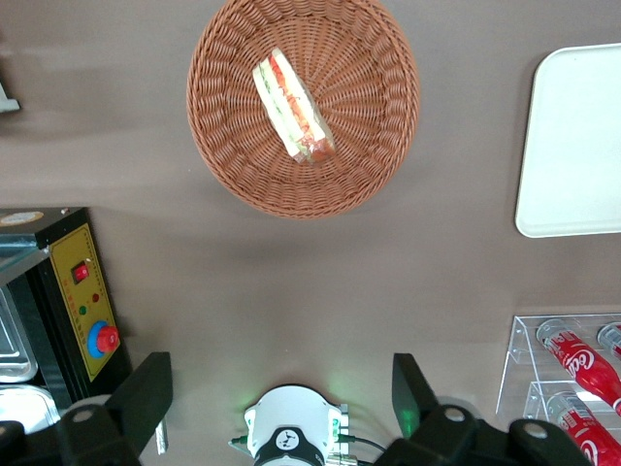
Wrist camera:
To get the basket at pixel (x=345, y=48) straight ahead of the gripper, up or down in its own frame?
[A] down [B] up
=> B
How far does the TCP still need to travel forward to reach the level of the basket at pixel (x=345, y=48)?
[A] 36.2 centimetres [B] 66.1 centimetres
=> A
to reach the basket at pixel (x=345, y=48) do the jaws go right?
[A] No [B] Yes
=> B
